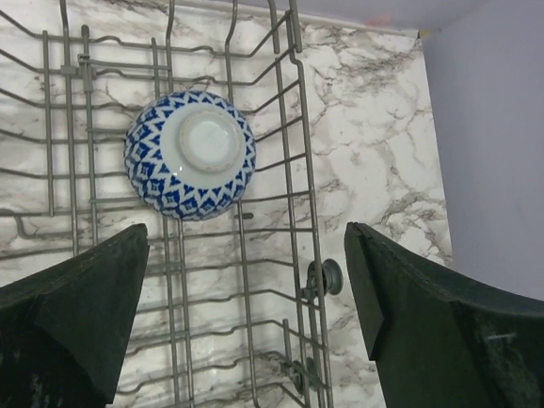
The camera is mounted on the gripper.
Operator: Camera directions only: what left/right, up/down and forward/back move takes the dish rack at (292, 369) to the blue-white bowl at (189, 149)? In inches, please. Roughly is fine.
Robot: 3 inches to the left, then 8 inches up, then 2 inches back
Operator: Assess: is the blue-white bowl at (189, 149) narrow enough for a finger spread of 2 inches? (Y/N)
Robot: N
